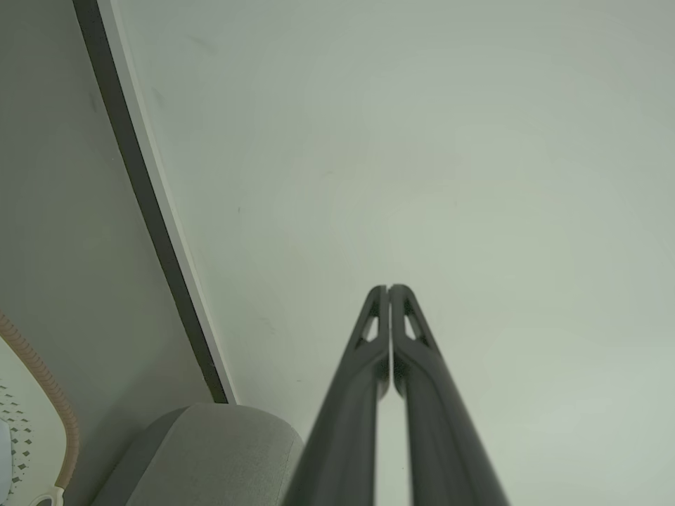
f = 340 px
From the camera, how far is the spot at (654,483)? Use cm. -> Roughly 93 centimeters.
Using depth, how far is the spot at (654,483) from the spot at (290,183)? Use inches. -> Roughly 57 inches.
